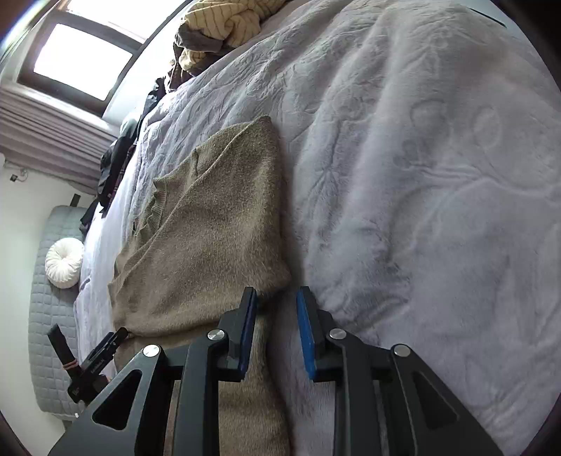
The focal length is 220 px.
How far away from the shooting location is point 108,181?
0.61m

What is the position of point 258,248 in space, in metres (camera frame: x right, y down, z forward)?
(-0.010, 0.006, 0.131)

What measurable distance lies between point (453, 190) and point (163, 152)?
39.1 centimetres

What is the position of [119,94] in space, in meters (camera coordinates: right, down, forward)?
(-1.261, -1.172, 1.101)

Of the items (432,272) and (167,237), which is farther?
(167,237)

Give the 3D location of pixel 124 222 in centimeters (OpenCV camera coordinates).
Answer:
(-36.8, -4.1, 43.4)

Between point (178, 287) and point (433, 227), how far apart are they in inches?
8.52

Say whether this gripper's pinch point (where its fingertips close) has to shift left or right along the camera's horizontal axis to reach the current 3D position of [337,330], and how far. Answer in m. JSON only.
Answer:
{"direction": "right", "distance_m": 0.024}

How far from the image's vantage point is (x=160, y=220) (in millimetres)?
276

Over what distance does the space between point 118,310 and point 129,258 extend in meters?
0.10

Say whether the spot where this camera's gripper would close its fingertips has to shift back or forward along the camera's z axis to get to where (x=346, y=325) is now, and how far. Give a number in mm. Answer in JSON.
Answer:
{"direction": "back", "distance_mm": 34}

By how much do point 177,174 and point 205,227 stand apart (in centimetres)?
12.0

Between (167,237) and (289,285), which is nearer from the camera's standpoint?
(289,285)

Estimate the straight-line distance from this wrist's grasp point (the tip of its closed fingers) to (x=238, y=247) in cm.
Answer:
4.7

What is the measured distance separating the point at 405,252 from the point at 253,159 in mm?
134

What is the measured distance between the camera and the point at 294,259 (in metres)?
0.13

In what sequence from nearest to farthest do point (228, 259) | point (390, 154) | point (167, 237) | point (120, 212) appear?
point (390, 154)
point (228, 259)
point (167, 237)
point (120, 212)

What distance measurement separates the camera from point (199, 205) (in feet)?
0.67

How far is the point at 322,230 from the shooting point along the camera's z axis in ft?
0.41

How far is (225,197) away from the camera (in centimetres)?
18.3

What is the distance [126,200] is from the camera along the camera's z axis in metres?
0.48

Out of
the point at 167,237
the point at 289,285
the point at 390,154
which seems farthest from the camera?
the point at 167,237

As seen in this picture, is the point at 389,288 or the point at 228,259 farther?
the point at 228,259

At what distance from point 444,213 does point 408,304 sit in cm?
4.3

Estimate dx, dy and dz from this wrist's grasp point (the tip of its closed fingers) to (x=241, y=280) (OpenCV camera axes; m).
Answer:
(-0.024, -0.009, 0.013)

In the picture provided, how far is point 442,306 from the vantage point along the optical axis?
65 millimetres

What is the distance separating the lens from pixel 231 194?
17.9 cm
